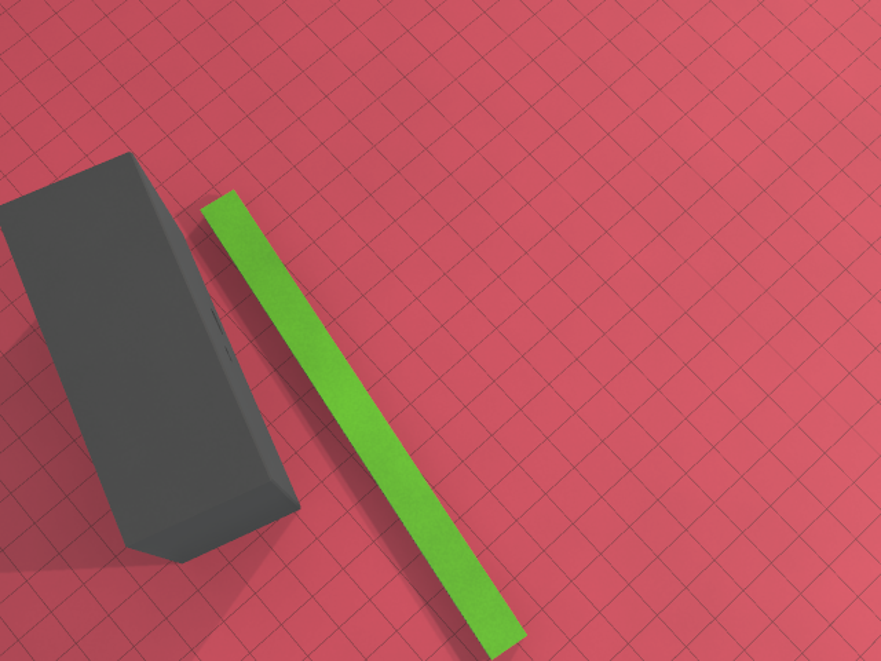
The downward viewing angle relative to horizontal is 75 deg.
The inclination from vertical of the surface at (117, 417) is 90 deg.
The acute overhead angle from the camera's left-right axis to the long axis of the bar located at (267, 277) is 56 deg.
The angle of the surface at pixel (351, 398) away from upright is 90 deg.
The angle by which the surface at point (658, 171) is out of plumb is 90 deg.
